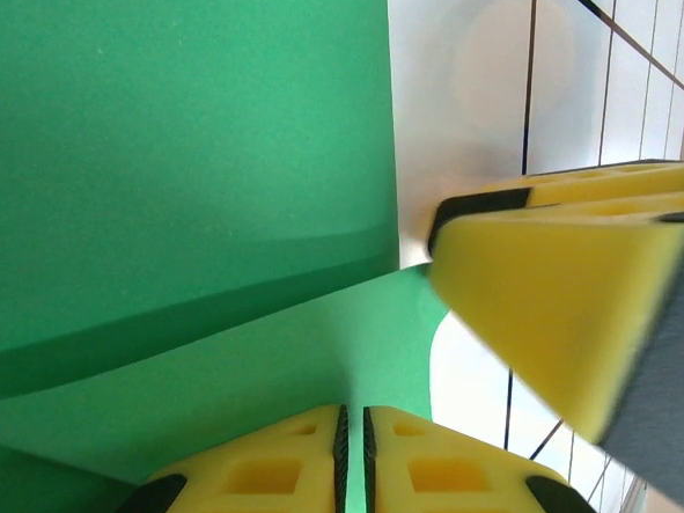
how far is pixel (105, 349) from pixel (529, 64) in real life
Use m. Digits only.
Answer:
0.155
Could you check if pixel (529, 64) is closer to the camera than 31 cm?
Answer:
Yes
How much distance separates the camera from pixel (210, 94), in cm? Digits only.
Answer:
6.9
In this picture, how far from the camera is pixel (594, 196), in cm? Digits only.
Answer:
10.4
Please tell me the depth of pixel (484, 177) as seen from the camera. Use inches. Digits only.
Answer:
5.5
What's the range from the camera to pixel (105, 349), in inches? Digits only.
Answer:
2.5
